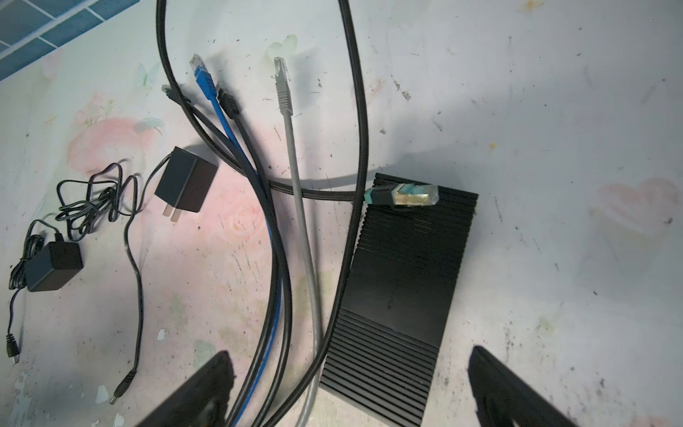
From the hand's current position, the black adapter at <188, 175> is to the left.
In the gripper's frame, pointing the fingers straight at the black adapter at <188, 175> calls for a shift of 6 in left and 1 in up.
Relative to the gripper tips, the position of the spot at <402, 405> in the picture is lower.
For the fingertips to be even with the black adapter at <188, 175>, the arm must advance 6 in.
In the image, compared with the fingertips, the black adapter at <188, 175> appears higher.
